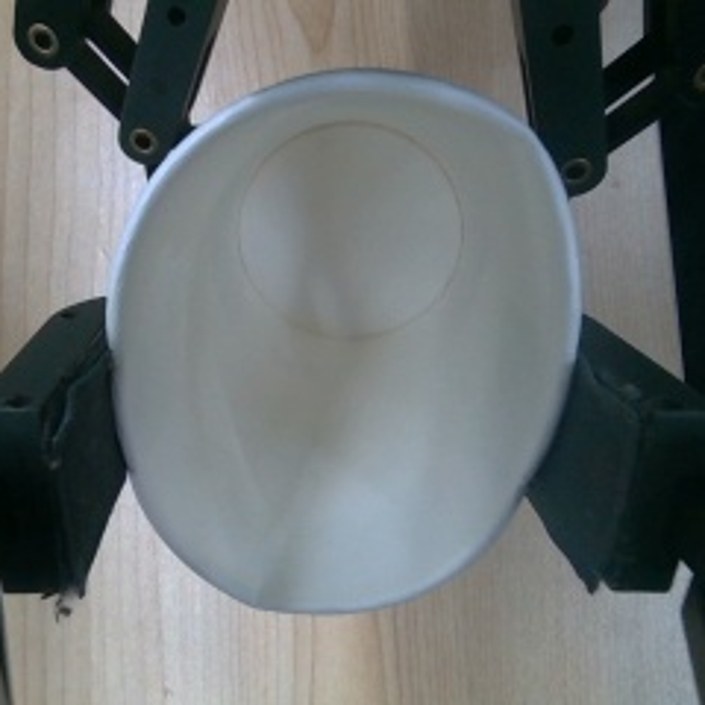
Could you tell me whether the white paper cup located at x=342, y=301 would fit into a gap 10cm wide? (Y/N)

Y

